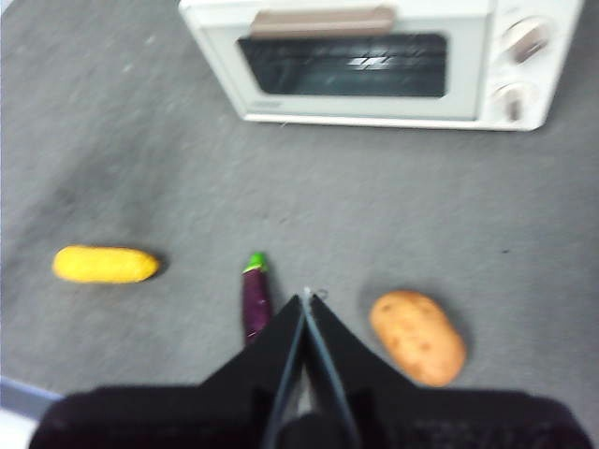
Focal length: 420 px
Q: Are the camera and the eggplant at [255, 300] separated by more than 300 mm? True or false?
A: True
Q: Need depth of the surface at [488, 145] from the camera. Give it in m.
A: 0.501 m
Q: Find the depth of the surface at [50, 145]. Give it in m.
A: 0.667 m
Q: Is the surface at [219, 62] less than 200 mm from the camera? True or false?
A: False
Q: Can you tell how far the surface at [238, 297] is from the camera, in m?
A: 0.480 m
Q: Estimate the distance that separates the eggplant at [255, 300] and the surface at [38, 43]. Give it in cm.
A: 72.7 cm
